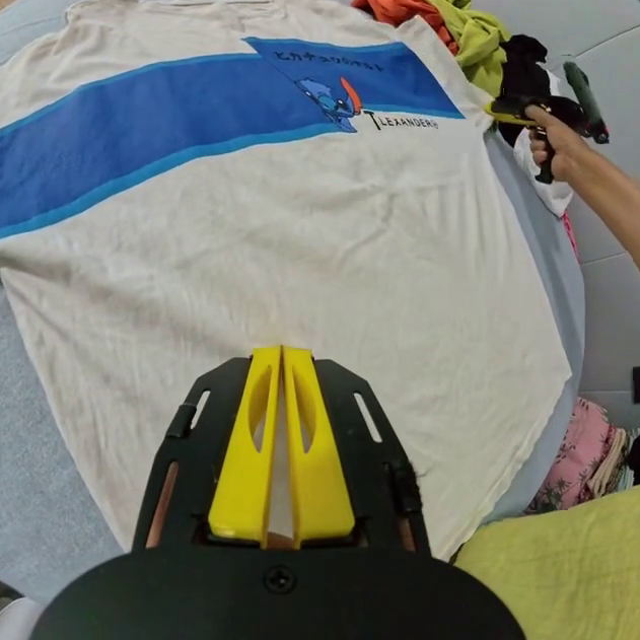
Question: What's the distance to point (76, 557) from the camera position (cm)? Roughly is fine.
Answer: That's 10 centimetres.

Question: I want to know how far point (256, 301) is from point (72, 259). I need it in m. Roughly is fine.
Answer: 0.12 metres or so.

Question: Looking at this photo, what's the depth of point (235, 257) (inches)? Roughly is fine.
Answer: 7 inches, roughly.

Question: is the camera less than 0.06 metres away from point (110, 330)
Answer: No

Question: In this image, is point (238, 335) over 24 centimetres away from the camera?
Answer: No

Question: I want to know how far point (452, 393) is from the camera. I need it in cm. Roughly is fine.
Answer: Close to 25 centimetres.

